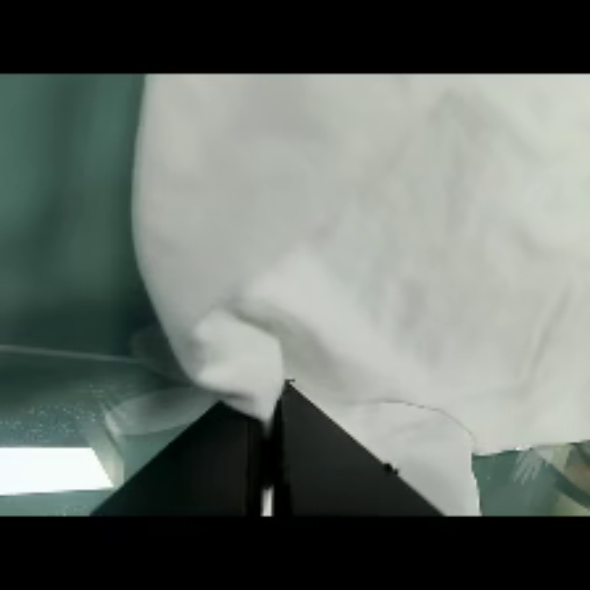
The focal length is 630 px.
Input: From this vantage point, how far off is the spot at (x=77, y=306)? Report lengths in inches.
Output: roughly 5.6 in
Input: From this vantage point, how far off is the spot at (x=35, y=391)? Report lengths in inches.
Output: roughly 5.6 in
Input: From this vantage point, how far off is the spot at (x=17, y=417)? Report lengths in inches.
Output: roughly 5.6 in
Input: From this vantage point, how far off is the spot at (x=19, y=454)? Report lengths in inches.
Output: roughly 5.7 in
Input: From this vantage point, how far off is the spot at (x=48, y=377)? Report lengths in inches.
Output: roughly 5.7 in
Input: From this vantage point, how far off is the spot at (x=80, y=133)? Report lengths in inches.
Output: roughly 5.0 in
